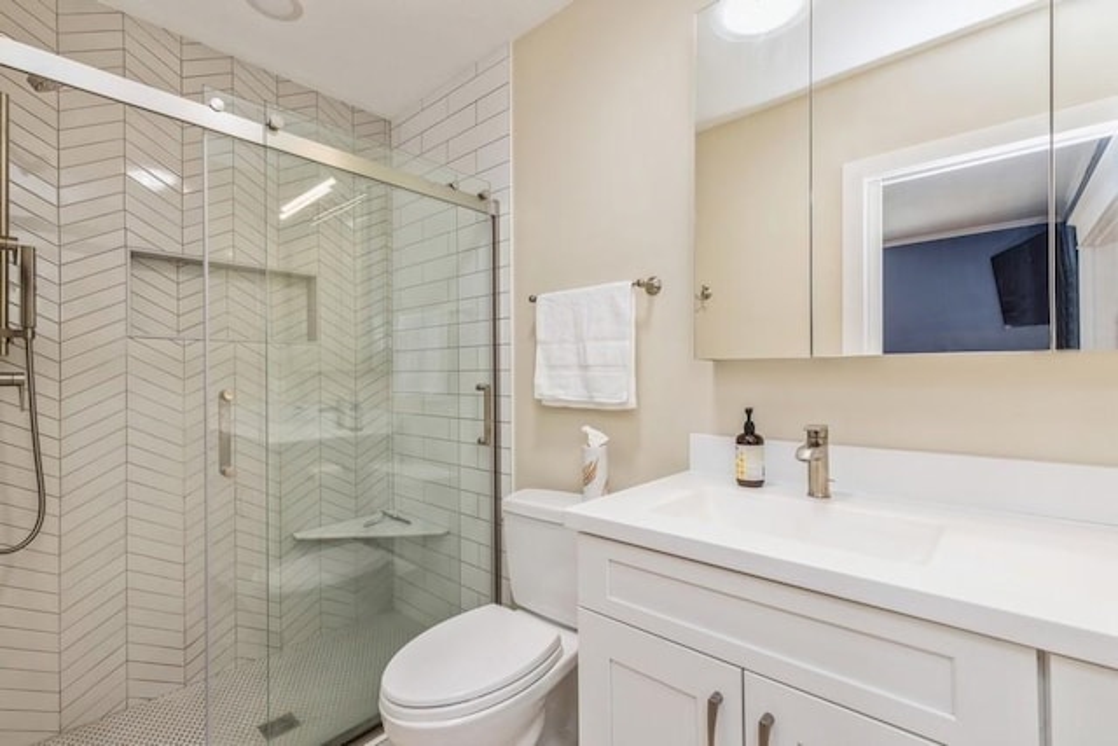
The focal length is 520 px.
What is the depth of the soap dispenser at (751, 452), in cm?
126.8
